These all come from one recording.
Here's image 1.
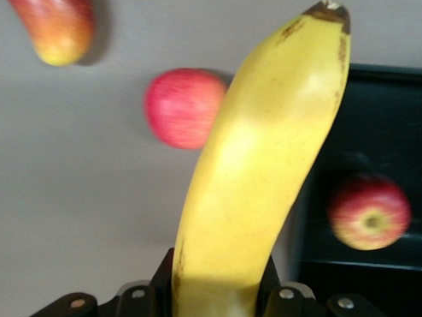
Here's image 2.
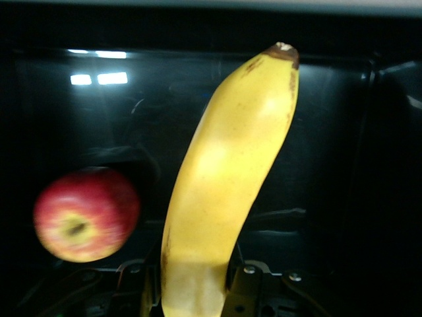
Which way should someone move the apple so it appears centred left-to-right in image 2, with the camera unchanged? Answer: right
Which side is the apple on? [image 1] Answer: right
